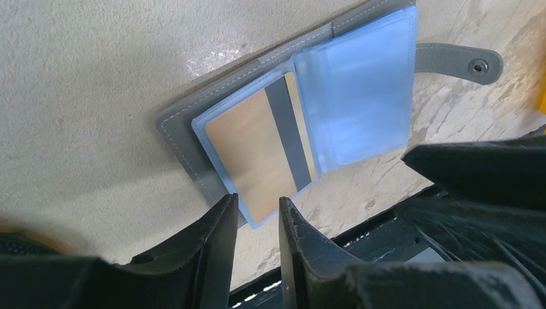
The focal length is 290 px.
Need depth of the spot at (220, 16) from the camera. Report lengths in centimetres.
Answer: 12.7
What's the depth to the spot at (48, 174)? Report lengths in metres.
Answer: 0.128
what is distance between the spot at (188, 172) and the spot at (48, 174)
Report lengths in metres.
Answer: 0.061
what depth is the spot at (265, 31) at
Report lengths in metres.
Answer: 0.141
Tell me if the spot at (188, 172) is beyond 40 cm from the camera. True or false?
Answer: False.
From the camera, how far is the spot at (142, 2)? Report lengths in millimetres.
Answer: 111
